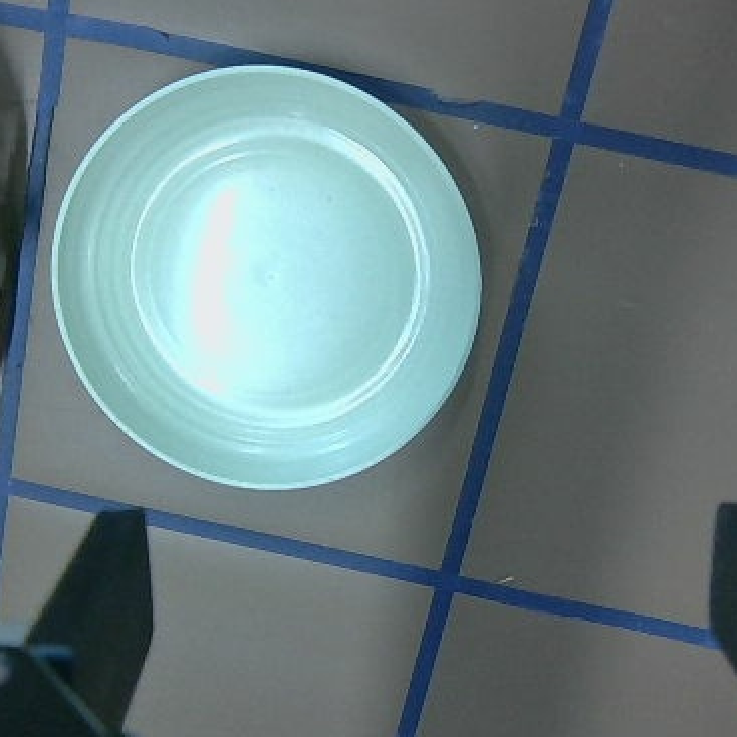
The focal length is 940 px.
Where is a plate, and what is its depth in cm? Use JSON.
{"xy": [268, 254], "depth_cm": 44.2}
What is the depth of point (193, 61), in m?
0.430
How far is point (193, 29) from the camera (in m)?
0.426
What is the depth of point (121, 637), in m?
0.129
